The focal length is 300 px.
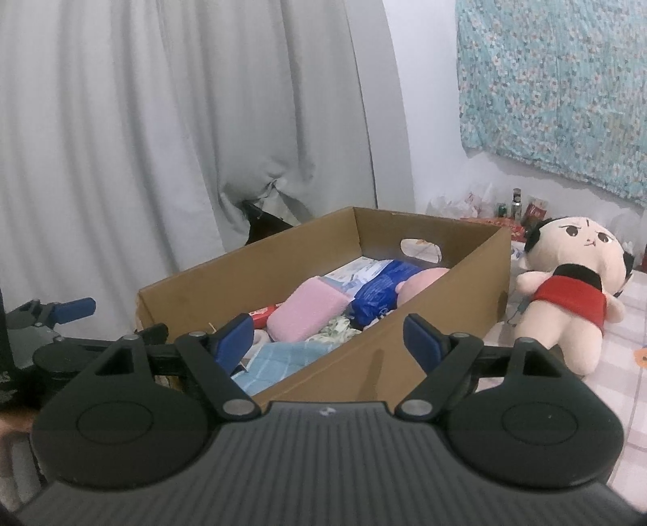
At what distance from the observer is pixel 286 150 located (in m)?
1.405

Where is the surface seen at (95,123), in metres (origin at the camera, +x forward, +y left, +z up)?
(0.739, 0.764, 0.441)

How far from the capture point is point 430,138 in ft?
4.472

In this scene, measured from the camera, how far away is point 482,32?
3.766 ft

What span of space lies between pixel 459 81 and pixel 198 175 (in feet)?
4.796

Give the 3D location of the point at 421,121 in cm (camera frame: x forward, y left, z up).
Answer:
(130.9, -47.6, 63.9)

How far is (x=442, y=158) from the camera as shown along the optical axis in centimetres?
143.5

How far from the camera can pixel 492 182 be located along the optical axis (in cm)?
152.5

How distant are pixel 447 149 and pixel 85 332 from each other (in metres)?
1.827

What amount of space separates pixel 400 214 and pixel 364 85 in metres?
1.149

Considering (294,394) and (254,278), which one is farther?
(254,278)

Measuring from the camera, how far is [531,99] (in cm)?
113.3

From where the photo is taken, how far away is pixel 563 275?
0.252 meters

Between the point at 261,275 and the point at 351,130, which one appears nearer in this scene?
the point at 261,275

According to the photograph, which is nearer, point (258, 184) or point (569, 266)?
point (569, 266)

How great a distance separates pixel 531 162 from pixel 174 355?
5.706ft

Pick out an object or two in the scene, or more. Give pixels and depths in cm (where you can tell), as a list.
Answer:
- patterned sheet (631, 340)
- open cardboard box (445, 324)
- blue packet (376, 295): 38.8 cm
- pink sponge (307, 308): 39.6 cm
- light blue cloth (279, 360): 33.6 cm

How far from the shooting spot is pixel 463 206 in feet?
4.683
